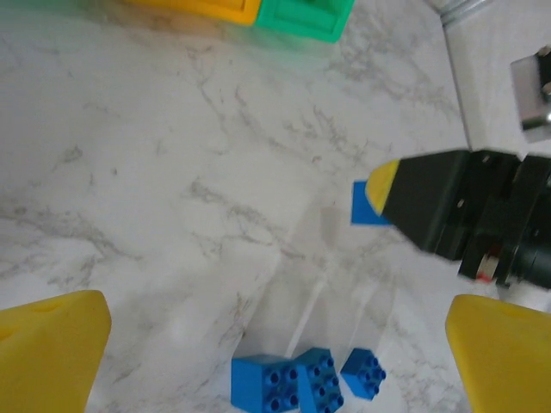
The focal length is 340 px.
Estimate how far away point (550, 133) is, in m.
0.18
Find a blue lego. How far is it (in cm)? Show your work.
Position in the image: (362, 373)
Endpoints: (353, 392), (374, 356)
Size in pixels = sqrt((374 - 353)^2 + (392 - 356)^2) = 42 px
Actual size ≈ 3.9 cm
Distance = focal length * actual size / size in pixels = 340 * 3.9 / 42 = 31.6 cm
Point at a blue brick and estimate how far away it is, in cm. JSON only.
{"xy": [320, 396], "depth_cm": 26.2}
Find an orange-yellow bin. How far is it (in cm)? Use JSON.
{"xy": [242, 12], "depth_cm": 28.5}
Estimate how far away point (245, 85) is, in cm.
31.8
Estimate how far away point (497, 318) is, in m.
0.07
